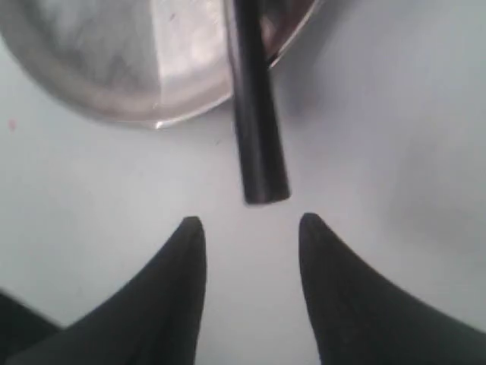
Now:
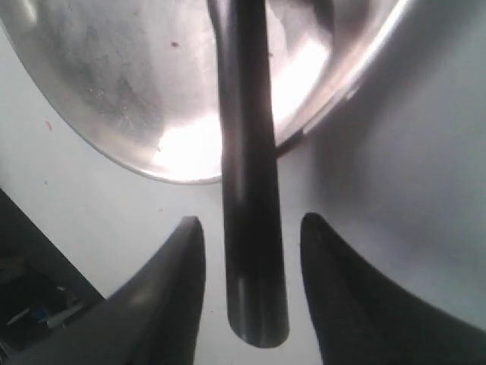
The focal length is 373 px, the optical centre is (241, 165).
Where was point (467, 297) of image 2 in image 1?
[381, 164]
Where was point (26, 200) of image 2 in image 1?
out of view
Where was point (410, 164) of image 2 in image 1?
[341, 90]
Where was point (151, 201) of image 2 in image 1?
[137, 173]
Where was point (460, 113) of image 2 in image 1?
[363, 55]
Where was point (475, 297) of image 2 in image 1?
[385, 162]
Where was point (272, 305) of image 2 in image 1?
[276, 169]
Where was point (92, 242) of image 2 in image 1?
[54, 242]
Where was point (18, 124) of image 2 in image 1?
out of view
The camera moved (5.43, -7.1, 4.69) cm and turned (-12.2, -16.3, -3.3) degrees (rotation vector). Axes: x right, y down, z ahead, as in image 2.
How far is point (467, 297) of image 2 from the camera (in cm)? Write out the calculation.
Match in image 1: (381, 164)
Lens distortion: small
Without the rotation = (381, 164) rotated by (12.2, 16.3, 3.3) degrees = (529, 89)
Disparity in y = 89 - 297 = -208 px
Pixels from centre = 89 - 165 = -76 px
Depth = (focal length * move down - pixels from centre * move ahead) / disparity = (373 * (-7.1) - (-76) * 4.69) / (-208) = (-2648.3 - (-356.44)) / (-208) = -2291.86 / (-208) = 11.0 cm
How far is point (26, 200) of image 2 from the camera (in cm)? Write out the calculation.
Match in image 1: out of view, so can't triangulate
Depth ~ 36.2 cm
